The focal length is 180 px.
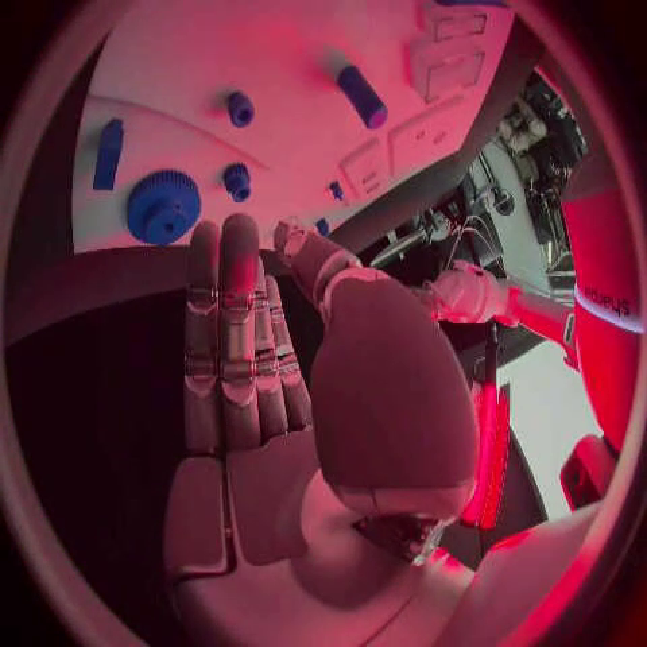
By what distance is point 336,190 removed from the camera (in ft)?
0.718

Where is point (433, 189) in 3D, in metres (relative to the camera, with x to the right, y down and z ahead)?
(0.318, -0.297, 0.391)

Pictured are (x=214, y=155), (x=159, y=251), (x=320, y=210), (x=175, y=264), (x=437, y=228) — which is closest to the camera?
(x=214, y=155)

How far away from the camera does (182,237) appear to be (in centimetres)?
15.1

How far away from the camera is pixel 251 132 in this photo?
0.098 m

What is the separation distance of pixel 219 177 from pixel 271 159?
0.155 feet

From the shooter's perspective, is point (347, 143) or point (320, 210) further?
point (320, 210)

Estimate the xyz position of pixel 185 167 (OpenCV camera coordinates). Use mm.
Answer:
(-97, -91, 93)

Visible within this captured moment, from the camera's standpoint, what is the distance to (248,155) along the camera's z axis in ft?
0.383

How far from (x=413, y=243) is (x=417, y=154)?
4.640ft

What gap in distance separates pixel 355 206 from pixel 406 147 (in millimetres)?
140

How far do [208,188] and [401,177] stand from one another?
0.302 meters

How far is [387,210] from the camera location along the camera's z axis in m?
0.413

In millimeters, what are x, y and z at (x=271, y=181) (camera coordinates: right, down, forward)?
(-47, -116, 160)

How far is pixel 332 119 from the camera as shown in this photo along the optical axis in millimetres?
115

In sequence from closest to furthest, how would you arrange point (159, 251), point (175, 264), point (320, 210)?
point (159, 251) < point (175, 264) < point (320, 210)

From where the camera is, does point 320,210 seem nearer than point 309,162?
No

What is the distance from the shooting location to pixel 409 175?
27.2cm

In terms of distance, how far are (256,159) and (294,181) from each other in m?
0.060

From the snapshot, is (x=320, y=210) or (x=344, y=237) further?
(x=344, y=237)

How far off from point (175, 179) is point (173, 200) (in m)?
0.012

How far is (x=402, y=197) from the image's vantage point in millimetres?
368

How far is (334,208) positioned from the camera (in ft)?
0.929
